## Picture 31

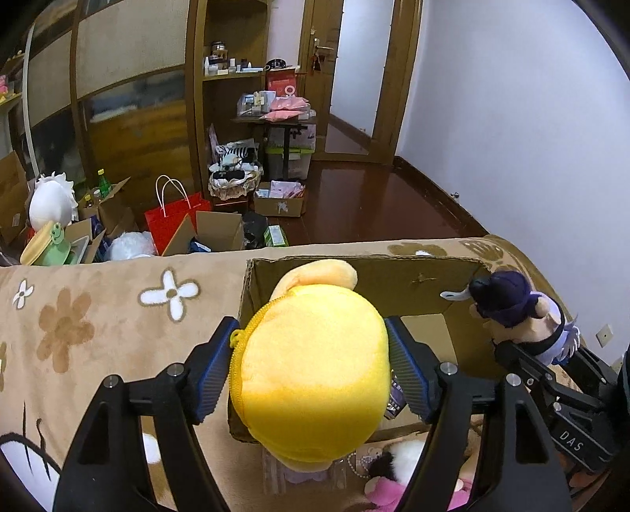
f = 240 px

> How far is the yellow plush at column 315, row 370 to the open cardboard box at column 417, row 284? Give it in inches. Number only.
7.6
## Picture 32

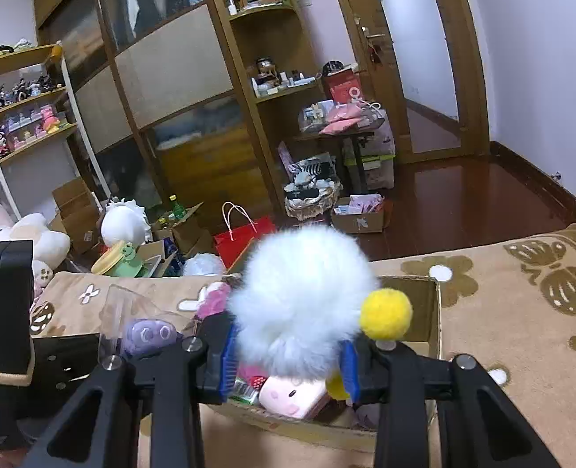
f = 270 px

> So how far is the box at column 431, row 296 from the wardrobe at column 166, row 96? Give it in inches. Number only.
57.1
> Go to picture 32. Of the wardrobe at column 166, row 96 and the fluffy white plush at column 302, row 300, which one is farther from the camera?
wardrobe
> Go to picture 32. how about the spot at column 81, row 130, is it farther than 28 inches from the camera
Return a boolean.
True
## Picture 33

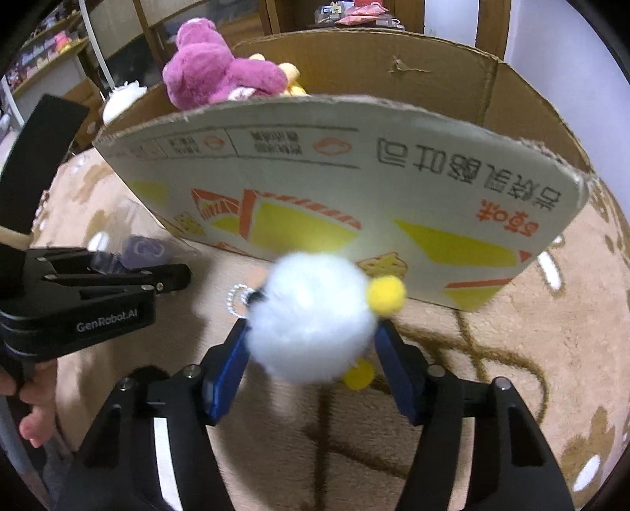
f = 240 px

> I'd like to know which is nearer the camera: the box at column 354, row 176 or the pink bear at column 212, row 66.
box
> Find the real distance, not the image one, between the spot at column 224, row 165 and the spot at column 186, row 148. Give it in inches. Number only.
0.6
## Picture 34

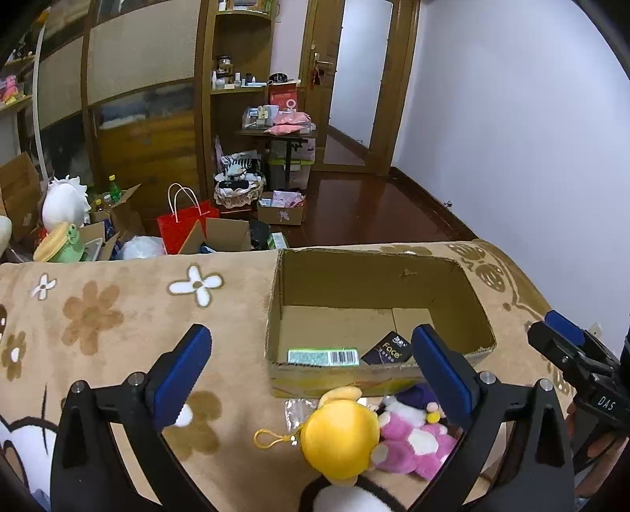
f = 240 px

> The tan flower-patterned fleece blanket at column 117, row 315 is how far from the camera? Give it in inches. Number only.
11.4
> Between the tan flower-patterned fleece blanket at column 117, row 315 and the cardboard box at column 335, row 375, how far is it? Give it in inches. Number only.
13.6
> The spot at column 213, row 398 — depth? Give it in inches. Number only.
9.3
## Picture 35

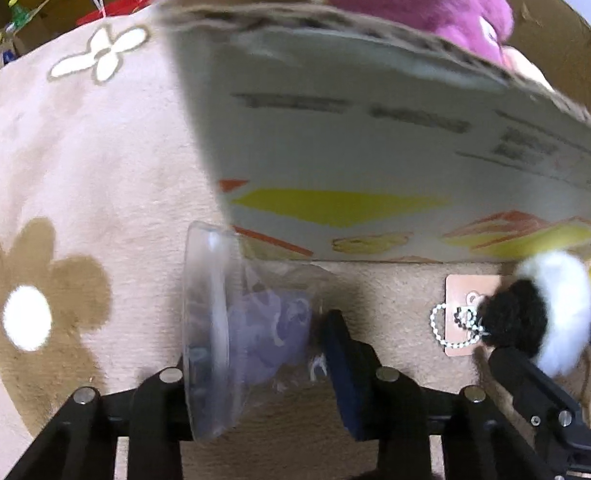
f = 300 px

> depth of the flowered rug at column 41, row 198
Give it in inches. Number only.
5.0
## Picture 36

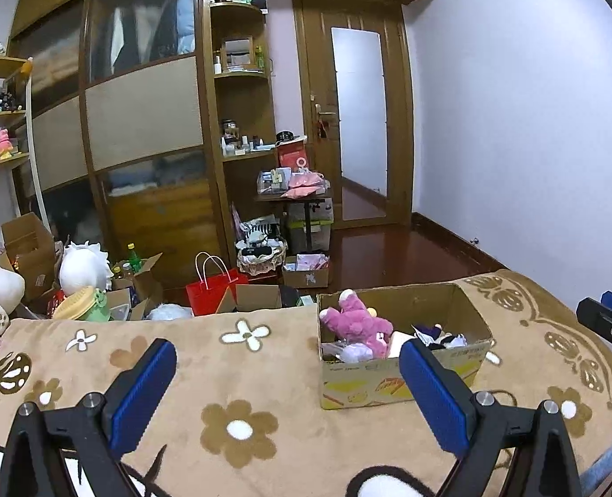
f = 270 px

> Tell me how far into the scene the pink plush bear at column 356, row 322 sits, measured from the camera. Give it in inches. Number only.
13.4
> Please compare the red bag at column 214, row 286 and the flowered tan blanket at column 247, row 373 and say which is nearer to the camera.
flowered tan blanket
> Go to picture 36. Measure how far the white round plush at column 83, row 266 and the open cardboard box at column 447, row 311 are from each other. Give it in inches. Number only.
44.1
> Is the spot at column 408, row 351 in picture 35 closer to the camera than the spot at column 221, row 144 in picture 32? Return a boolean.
True
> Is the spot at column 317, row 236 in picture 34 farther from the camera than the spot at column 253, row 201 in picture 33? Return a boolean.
True
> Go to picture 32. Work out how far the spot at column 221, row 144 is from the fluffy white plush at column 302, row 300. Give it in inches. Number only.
56.6
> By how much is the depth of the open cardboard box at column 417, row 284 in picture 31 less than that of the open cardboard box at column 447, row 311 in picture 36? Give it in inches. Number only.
7.6
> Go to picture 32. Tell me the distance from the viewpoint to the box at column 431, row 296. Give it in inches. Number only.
9.0
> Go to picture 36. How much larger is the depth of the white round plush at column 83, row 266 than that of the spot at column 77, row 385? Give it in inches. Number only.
17.1
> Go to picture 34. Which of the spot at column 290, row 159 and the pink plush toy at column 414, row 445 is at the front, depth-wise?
pink plush toy at column 414, row 445
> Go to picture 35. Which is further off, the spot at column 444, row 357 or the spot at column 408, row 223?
spot at column 444, row 357
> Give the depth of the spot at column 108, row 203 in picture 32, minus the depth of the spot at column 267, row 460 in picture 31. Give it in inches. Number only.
34.8
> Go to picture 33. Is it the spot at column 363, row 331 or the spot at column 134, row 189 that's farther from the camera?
spot at column 134, row 189
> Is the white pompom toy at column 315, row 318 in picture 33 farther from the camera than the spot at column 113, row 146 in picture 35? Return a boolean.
False
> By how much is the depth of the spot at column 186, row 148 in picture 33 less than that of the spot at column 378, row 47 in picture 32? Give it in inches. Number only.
51.3
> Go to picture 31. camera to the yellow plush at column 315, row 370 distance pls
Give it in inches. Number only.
3.2
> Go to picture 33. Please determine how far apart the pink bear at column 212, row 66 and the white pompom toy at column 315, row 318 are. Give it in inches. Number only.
5.1
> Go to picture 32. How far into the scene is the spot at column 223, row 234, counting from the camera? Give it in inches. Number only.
39.9
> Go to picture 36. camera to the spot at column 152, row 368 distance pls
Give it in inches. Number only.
3.1
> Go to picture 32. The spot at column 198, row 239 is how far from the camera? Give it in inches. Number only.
51.5
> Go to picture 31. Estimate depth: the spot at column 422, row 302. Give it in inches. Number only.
10.3
